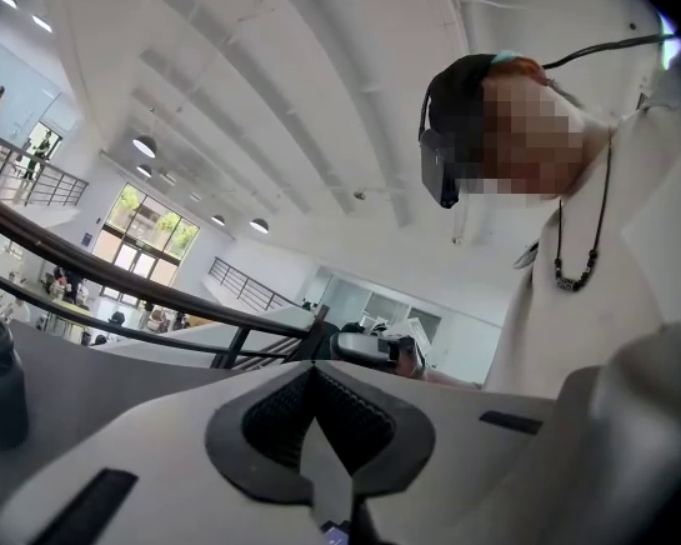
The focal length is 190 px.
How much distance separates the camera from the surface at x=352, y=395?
0.077 m
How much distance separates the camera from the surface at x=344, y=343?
0.243 m
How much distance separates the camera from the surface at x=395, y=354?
0.276 m
